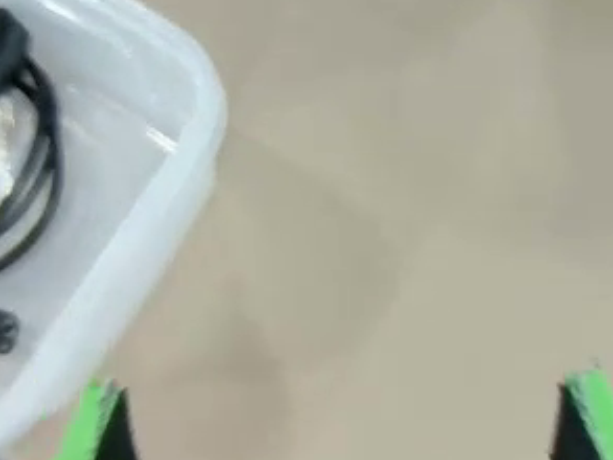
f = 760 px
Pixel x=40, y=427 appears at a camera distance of 39.0 cm.
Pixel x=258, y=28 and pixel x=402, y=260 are 16.6 cm apart.
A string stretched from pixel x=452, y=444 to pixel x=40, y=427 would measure 22.2 cm.
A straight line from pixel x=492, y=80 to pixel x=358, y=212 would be 11.3 cm long.
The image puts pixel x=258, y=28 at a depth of 44.7 cm.
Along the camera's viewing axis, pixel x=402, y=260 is 40.7 cm out.
